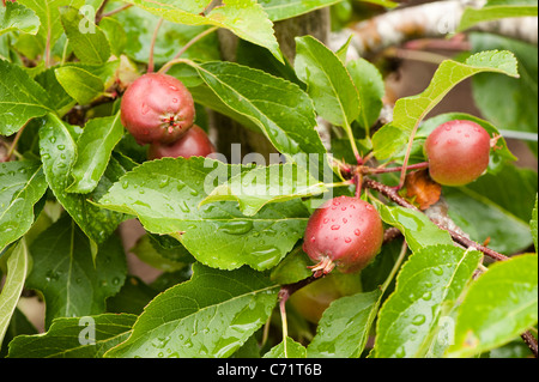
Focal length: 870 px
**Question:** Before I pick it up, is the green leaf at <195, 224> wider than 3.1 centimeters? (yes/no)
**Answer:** Yes.

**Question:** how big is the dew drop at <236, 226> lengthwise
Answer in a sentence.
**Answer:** It measures roughly 1.5 centimeters.

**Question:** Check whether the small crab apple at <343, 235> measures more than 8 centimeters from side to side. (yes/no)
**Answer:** No.

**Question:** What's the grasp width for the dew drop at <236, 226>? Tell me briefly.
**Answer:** Somewhere near 0.6 centimeters.

